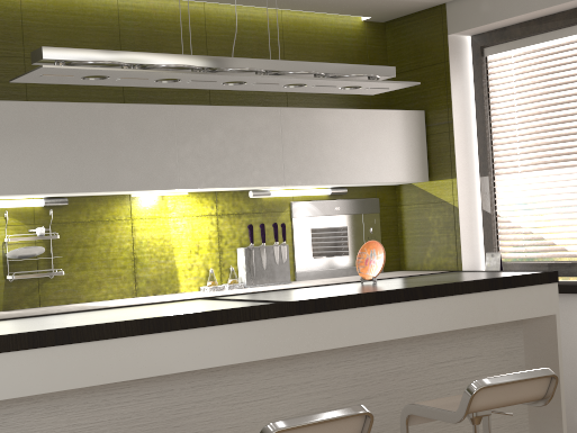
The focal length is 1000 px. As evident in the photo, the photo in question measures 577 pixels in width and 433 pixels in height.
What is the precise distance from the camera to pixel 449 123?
5.89 meters

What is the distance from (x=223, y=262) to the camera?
18.3 ft

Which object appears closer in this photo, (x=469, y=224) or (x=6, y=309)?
(x=6, y=309)

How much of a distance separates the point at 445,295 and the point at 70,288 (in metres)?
2.02

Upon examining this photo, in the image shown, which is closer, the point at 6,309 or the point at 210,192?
the point at 6,309

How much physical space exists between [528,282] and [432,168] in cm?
179

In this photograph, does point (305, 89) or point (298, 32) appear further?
point (298, 32)

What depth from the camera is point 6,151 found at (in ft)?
15.1

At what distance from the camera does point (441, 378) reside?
432 cm

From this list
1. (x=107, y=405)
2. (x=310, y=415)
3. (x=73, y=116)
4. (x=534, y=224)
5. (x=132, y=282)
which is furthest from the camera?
(x=534, y=224)

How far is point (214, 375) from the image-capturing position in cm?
369

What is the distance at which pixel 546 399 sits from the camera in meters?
3.52

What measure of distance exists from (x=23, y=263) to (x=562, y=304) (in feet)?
9.14

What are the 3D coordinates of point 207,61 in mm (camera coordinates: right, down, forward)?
(-308, -591, 3823)

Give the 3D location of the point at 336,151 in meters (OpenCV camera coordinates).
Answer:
(0.28, -0.37, 5.66)

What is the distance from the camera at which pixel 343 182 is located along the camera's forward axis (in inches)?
223

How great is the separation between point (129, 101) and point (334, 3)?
4.34 ft

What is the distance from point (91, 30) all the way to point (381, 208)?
2.12m

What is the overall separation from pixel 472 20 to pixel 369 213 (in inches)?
52.1

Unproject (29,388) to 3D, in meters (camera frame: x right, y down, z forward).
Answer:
(-0.79, 0.53, 3.09)

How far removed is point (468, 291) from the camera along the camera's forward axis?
4.14 meters

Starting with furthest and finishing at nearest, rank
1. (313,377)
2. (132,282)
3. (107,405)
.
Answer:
(132,282) → (313,377) → (107,405)

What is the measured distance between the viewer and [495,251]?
586cm
